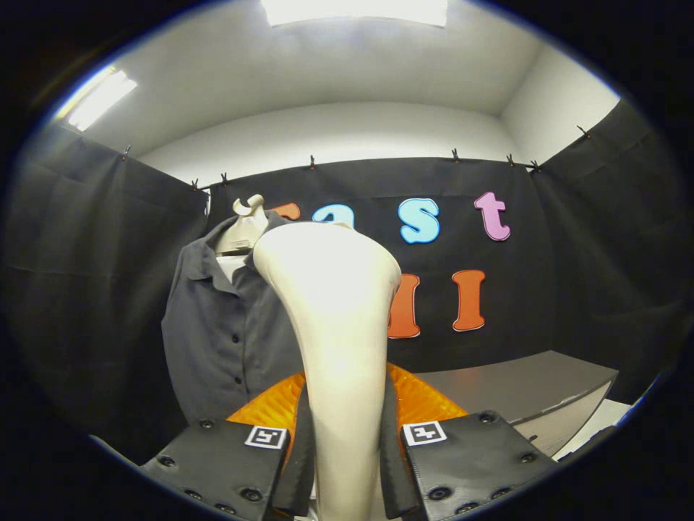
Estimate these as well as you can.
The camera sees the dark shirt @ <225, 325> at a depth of 422 mm.
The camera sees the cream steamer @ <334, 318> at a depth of 113 mm.
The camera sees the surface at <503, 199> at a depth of 1127 mm.
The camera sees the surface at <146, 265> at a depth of 848 mm.
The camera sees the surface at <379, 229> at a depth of 1179 mm.
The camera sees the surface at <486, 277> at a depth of 1058 mm.
